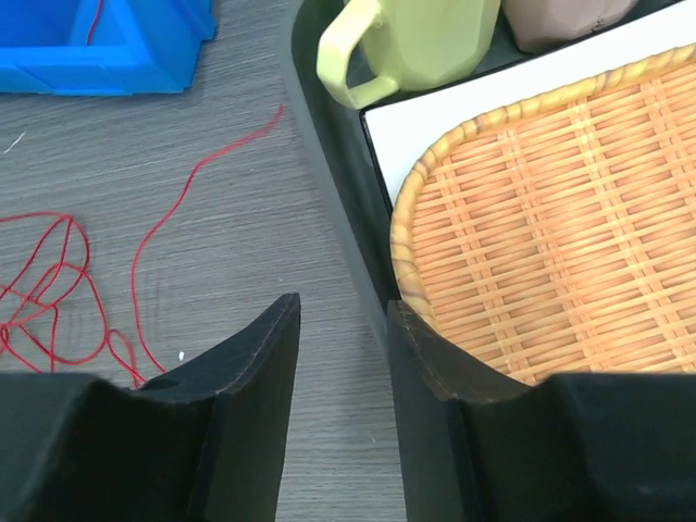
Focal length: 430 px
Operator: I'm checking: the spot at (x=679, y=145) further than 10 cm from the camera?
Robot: yes
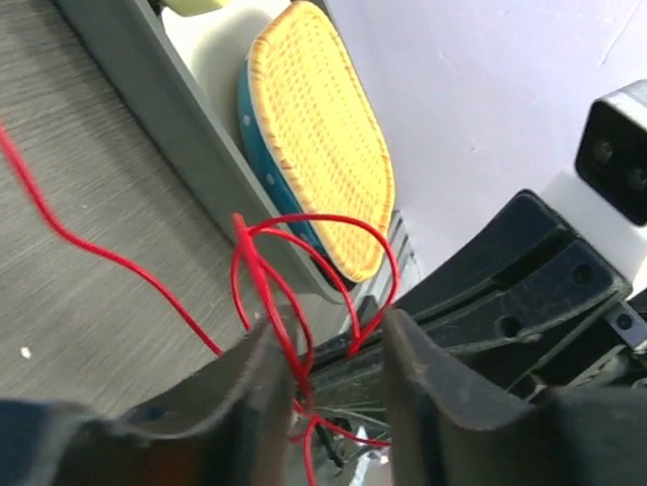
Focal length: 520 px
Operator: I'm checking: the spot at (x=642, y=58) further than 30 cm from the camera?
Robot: yes
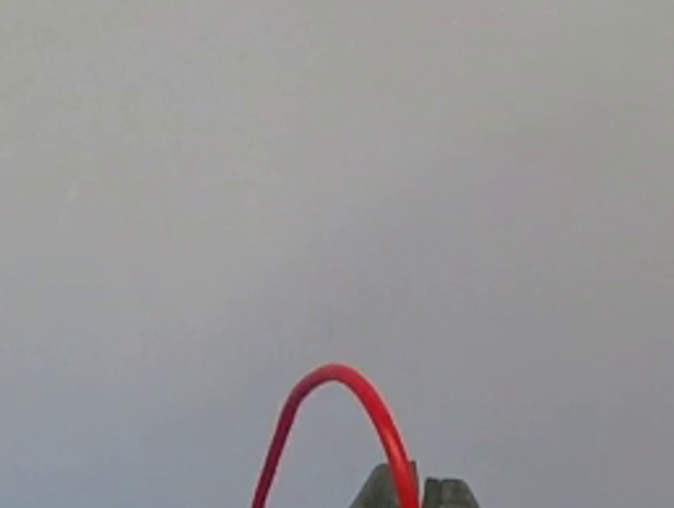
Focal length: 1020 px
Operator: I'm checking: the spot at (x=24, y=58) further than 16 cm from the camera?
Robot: yes
